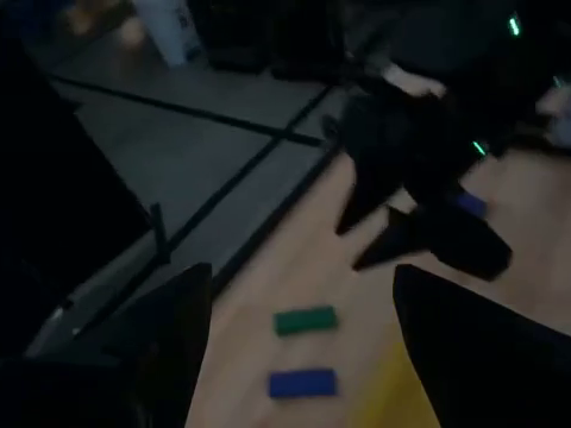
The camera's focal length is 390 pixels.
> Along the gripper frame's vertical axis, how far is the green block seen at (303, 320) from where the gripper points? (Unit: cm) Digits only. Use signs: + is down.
22.3
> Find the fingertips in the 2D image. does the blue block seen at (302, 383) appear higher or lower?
Lower
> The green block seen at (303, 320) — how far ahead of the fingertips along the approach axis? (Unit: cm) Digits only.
30.3
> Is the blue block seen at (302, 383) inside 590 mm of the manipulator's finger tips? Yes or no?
Yes
